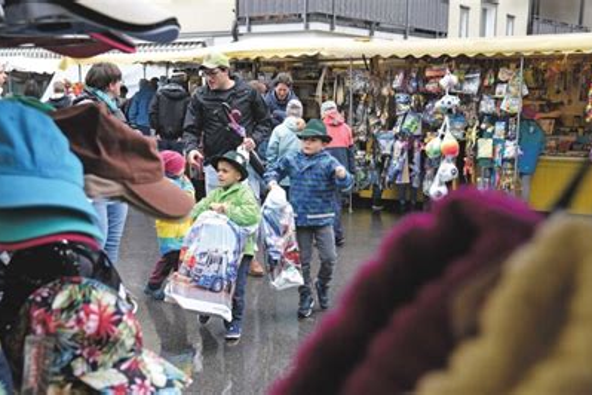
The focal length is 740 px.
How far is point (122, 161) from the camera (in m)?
1.537
